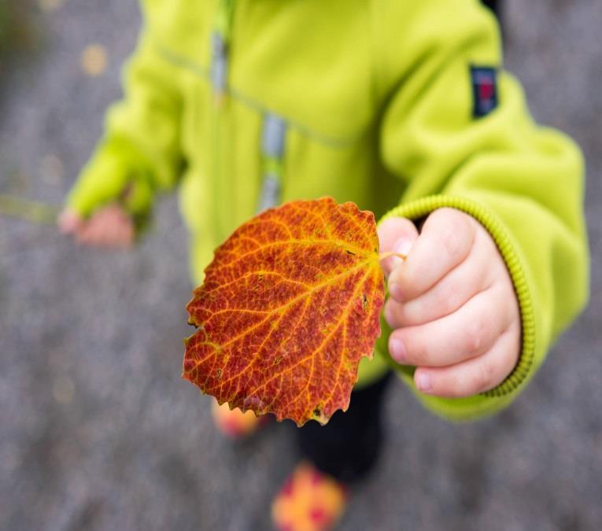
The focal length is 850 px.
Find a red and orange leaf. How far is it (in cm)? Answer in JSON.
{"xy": [288, 311], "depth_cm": 23.2}
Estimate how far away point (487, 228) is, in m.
0.269
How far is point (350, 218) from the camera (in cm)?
22.7
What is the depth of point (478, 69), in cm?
33.7
